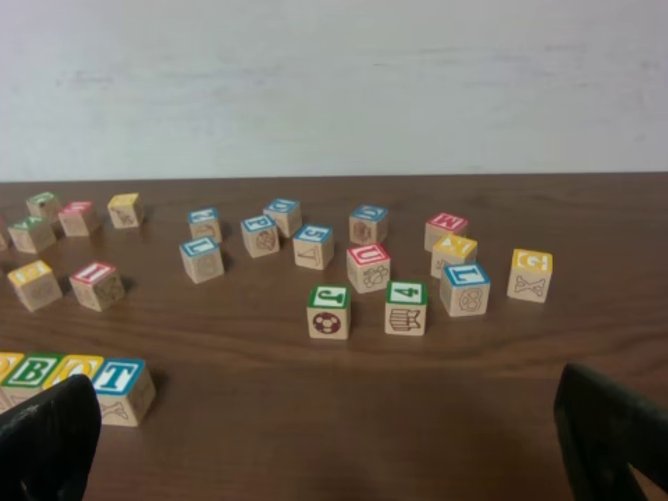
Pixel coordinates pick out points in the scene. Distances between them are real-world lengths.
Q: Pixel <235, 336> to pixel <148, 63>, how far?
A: 16.1 inches
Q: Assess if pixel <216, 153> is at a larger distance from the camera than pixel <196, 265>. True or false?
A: true
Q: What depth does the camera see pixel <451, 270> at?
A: 14.5 inches
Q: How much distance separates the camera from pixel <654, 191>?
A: 21.2 inches
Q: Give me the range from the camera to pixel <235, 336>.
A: 14.1 inches
